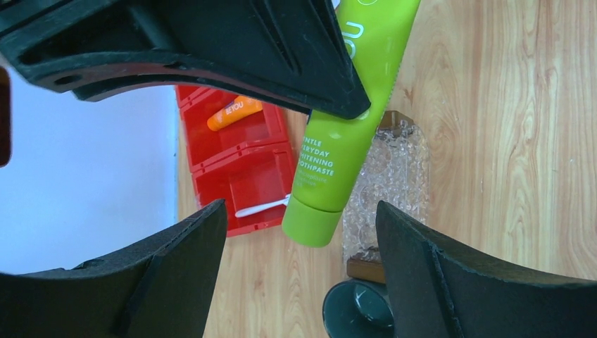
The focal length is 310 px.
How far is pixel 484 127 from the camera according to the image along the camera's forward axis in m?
0.351

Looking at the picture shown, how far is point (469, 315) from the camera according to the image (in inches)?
2.65

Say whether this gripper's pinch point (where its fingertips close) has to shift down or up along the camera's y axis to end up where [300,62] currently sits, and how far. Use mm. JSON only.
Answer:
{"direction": "up", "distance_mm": 61}

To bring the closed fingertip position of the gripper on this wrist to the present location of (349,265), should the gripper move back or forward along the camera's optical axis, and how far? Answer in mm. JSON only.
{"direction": "forward", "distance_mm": 207}

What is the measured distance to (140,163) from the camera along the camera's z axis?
637 mm

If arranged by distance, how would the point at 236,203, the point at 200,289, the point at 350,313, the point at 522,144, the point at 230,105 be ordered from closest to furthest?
the point at 200,289 < the point at 522,144 < the point at 350,313 < the point at 230,105 < the point at 236,203

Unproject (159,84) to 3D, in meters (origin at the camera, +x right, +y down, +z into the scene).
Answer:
(-0.062, -0.038, 0.131)

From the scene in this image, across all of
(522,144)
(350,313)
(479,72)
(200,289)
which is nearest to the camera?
(200,289)

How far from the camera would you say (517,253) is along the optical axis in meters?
0.333

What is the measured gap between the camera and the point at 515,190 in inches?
13.16

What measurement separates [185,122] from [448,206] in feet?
1.435

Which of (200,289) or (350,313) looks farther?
(350,313)

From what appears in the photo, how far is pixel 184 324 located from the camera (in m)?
0.095

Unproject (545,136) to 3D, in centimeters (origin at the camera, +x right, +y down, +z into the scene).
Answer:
(25.7, -3.7, 31.9)

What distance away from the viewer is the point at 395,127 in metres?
0.330

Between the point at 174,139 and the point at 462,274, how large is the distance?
719mm

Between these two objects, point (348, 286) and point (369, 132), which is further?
point (348, 286)

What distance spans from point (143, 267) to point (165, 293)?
14 millimetres

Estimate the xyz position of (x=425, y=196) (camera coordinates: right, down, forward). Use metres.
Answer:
(0.154, 0.031, 0.385)

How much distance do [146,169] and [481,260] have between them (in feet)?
2.256

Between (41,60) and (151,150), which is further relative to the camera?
(151,150)

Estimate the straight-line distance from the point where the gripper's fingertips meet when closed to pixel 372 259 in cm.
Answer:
23.3

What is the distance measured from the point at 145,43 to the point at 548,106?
0.382 m

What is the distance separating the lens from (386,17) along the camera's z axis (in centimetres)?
12.7

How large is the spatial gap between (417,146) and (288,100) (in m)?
0.300

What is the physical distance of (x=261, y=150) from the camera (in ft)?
1.494

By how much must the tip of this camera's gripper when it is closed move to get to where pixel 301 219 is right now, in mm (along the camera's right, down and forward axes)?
(0, 6, 2)
